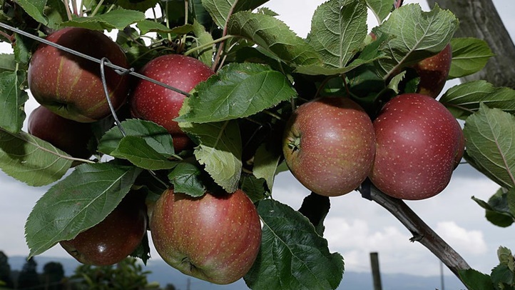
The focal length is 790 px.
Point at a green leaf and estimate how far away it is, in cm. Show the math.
Pixel: (237, 93)
Opposite edges: (175, 118), (287, 78)
Span in pixels = sqrt((287 - 175)^2 + (118 - 78)^2) = 119 px
Actual span ≈ 8.1 cm
Distance from the camera = focal length * actual span / span in pixels = 790 * 8.1 / 119 = 53.8 cm
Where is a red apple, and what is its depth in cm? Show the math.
Pixel: (207, 234)
Opposite edges: (150, 220), (259, 247)
Span in pixels = sqrt((259 - 150)^2 + (247 - 220)^2) = 112 px
Actual span ≈ 8.2 cm
Distance from the camera = focal length * actual span / span in pixels = 790 * 8.2 / 112 = 57.8 cm
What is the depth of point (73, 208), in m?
0.571
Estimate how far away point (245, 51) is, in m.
0.617
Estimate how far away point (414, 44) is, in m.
0.585
